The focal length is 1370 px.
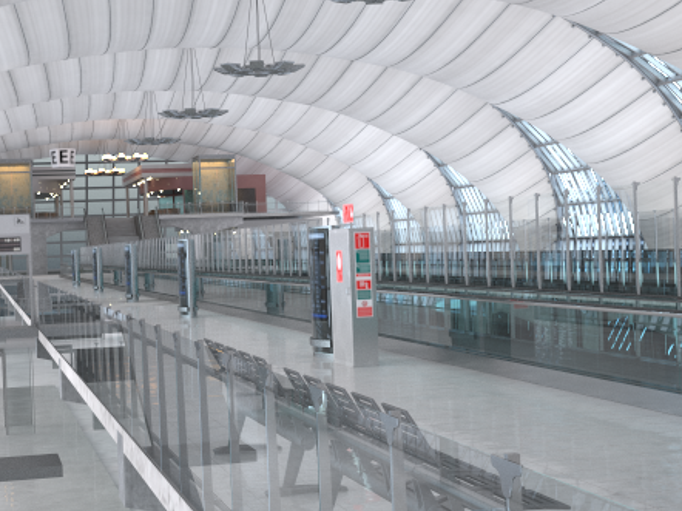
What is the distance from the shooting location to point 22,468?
2385 centimetres

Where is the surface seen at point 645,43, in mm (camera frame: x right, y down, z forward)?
(12325, -8548, 55314)

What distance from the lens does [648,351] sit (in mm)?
12608

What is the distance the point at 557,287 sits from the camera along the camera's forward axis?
18267mm

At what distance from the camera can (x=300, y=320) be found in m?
26.1

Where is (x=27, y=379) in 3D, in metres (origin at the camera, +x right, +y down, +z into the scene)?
(-11.71, 4.60, 51.03)

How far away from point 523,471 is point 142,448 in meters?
8.14

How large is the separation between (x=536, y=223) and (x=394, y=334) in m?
2.94

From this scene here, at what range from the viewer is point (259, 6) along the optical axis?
64153 millimetres

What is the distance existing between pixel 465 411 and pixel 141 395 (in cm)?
331

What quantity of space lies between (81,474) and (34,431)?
35.1 feet

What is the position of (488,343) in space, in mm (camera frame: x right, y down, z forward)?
(1788, 1068, 16604)

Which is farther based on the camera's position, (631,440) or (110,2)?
(110,2)

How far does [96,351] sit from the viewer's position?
15138 millimetres

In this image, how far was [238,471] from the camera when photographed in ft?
22.5

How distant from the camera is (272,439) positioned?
602 centimetres

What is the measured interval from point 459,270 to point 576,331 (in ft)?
25.9

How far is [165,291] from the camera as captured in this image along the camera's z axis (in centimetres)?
4521

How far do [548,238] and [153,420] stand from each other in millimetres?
9366
